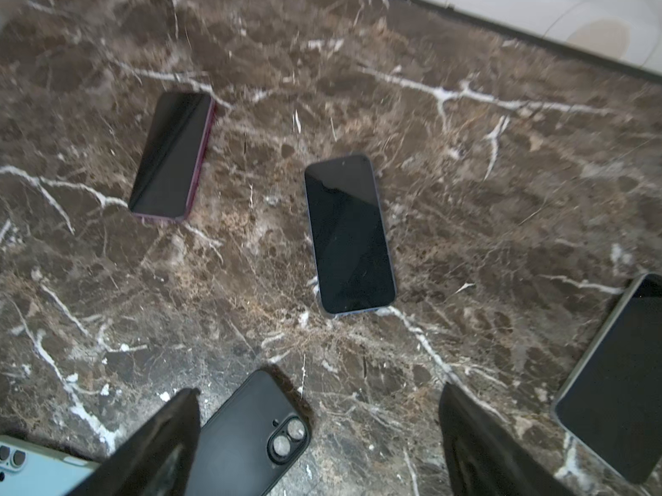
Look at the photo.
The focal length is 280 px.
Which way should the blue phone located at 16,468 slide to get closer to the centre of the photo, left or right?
right
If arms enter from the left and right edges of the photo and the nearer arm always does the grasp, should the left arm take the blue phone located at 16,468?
yes
